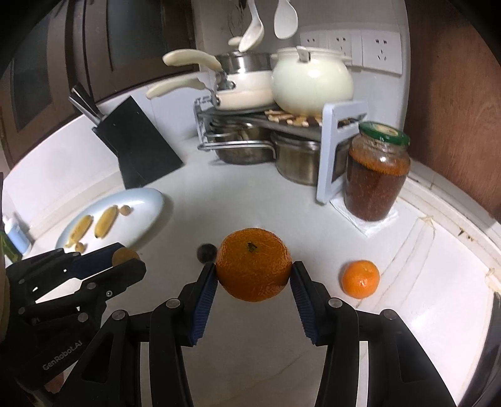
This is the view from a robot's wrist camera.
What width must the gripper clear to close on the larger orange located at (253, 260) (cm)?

Around 4.4 cm

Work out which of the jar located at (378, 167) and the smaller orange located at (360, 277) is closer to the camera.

The smaller orange

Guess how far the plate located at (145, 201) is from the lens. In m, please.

Around 0.368 m

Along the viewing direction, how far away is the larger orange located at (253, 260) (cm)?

Around 10.2 cm

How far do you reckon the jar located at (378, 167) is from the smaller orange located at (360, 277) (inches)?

Around 5.7 in

